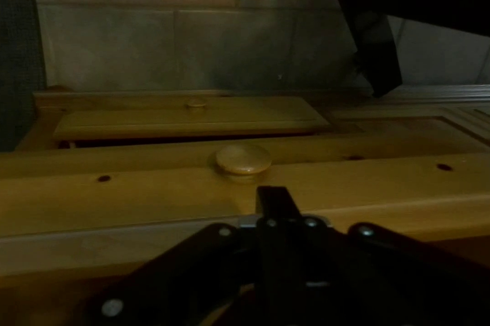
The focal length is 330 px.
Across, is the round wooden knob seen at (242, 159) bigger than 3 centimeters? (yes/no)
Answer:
yes
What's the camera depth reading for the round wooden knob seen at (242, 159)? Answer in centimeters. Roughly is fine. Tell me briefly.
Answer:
The round wooden knob seen at (242, 159) sits about 26 centimeters away.
